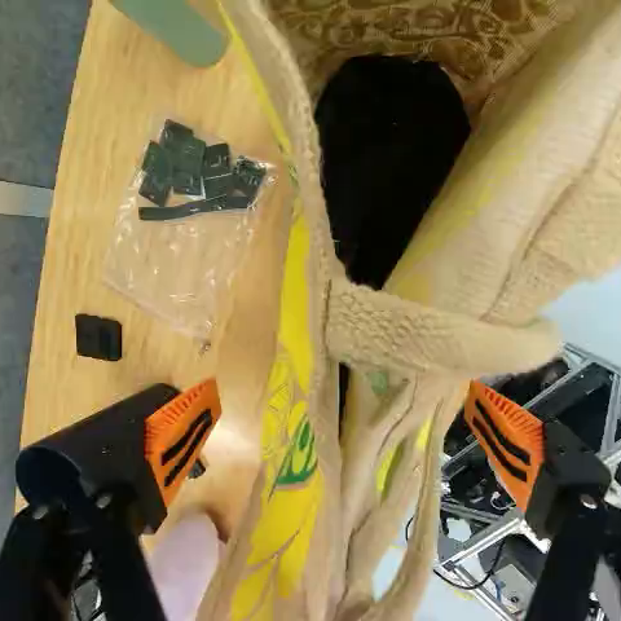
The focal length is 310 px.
Question: How far away does the little black square sit from the point where this was shot?
Answer: 16.7 inches

Question: Tell me the width of the little black square in the real world.
Answer: 2.5 inches

